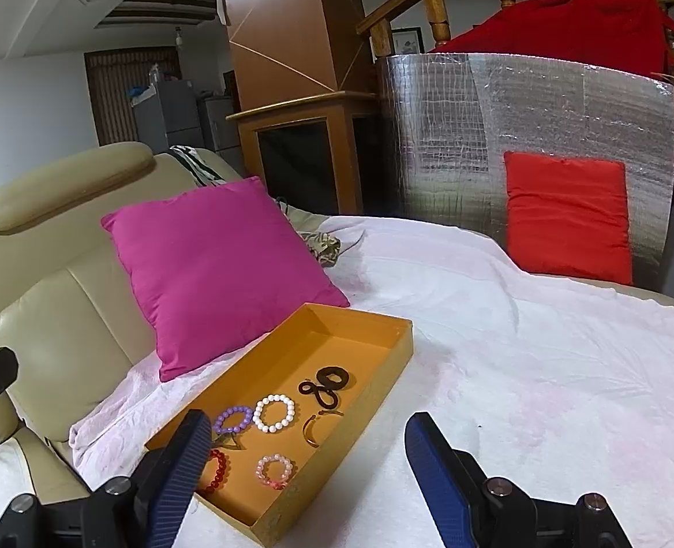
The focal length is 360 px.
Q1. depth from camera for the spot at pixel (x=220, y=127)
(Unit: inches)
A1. Around 183.2 inches.

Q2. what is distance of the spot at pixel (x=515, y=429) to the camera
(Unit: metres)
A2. Around 0.383 metres.

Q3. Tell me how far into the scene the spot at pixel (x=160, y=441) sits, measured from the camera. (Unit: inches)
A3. Around 14.7 inches.

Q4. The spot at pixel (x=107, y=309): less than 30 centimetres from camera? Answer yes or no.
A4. No.

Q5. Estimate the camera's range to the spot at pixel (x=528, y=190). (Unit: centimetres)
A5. Around 93.9 centimetres.

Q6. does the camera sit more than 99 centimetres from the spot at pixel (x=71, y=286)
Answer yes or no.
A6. No.

